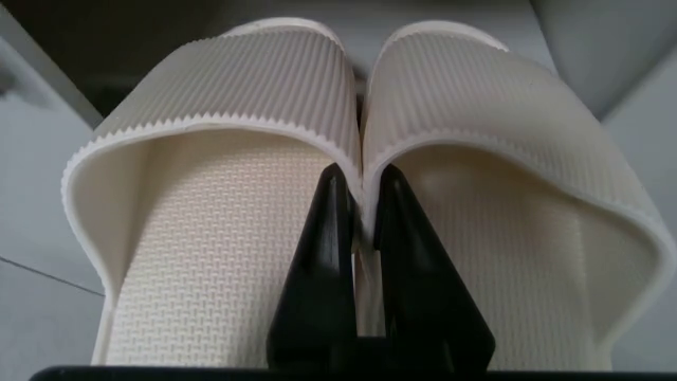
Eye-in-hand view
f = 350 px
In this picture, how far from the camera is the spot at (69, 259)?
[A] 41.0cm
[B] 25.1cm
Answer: A
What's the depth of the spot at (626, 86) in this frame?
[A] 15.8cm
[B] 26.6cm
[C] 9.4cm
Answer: A
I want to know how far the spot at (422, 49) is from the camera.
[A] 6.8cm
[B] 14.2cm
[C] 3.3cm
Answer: B
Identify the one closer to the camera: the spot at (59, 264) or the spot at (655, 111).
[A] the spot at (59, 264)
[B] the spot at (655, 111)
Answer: B
